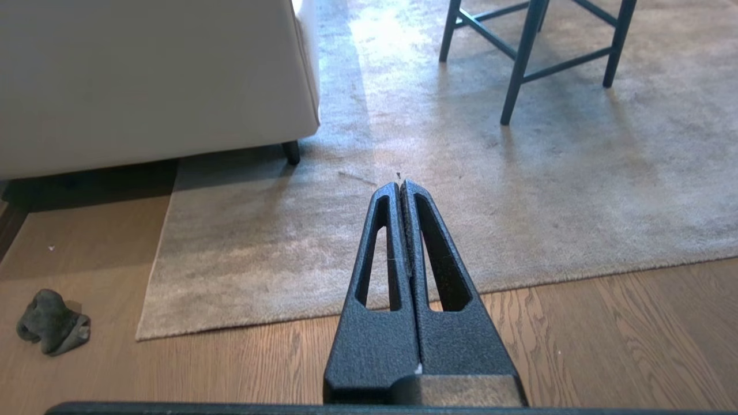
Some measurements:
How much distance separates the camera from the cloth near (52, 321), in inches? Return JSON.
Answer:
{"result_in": 30}
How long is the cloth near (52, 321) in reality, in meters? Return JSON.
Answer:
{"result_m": 0.13}
